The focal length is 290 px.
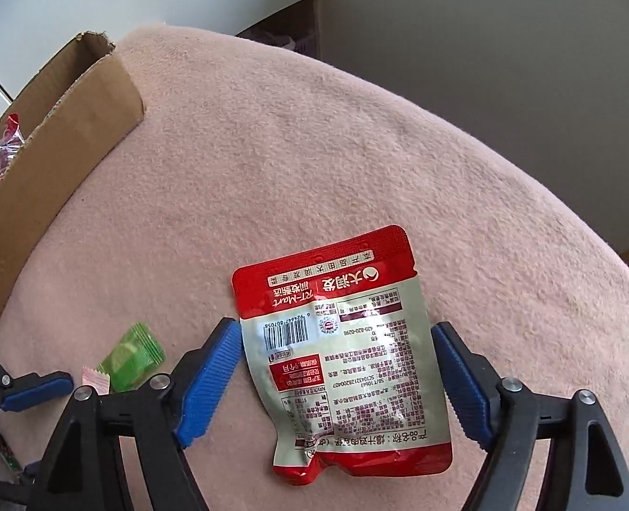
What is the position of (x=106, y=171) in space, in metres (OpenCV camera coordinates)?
(-0.143, -0.055, 0.155)

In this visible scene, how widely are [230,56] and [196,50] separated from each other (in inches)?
1.71

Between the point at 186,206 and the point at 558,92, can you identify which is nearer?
the point at 186,206

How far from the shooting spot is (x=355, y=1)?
436 millimetres

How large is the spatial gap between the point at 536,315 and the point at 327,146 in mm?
137

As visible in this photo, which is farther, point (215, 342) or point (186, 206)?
point (186, 206)

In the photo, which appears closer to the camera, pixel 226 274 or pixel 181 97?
pixel 226 274

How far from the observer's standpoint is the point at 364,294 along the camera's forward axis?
11.4cm

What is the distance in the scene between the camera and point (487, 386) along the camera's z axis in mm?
68

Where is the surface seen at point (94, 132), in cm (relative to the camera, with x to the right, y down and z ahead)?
(-14.7, -7.9, 13.8)

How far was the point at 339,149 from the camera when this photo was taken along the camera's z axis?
14.3cm

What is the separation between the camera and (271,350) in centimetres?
11.2

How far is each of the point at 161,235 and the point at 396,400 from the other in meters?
0.134

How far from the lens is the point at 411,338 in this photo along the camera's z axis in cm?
10.6

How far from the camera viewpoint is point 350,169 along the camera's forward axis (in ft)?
0.455

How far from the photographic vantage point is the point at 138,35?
0.719 feet

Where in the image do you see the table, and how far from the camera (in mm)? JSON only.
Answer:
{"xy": [331, 161], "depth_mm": 141}

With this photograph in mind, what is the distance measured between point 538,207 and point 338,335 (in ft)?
0.421
